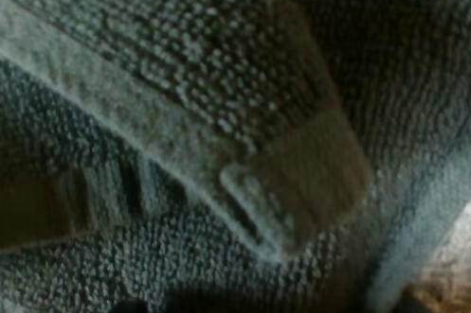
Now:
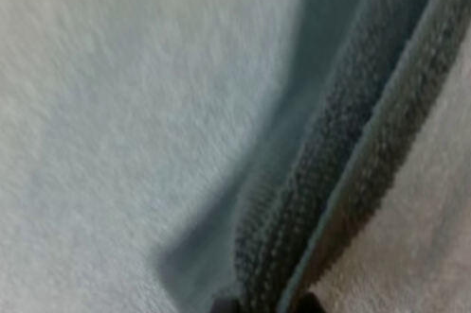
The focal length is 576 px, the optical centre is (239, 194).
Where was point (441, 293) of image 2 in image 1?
out of view
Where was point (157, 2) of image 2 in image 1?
out of view
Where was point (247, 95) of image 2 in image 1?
out of view
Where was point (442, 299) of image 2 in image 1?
out of view
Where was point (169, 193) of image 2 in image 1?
out of view
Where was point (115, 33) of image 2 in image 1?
out of view
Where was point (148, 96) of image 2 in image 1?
out of view
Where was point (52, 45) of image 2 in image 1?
out of view
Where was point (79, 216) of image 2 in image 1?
out of view
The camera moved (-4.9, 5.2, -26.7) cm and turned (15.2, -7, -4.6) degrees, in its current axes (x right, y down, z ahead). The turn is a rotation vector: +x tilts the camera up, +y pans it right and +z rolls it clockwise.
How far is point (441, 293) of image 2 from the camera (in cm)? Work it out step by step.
Match in image 1: out of view, so can't triangulate
Depth by eye ≈ 34.3 cm
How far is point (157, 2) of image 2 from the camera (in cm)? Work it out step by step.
Match in image 1: out of view, so can't triangulate
Depth by eye ≈ 40.9 cm
